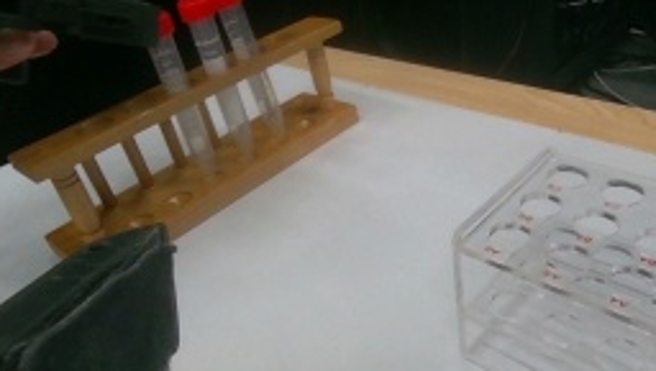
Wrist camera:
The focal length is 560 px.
camera range to the point at (x=611, y=267) (centimeters): 19
far object the point at (x=600, y=303) vs the point at (x=188, y=236): point at (x=188, y=236)
closest to lens, the point at (x=249, y=47) or the point at (x=324, y=272): point at (x=324, y=272)
the point at (x=544, y=101) depth value (centimeters): 49
3D distance between the point at (x=249, y=47) and the point at (x=188, y=236) (centimeters): 14
the point at (x=298, y=83) depth (centimeters): 58
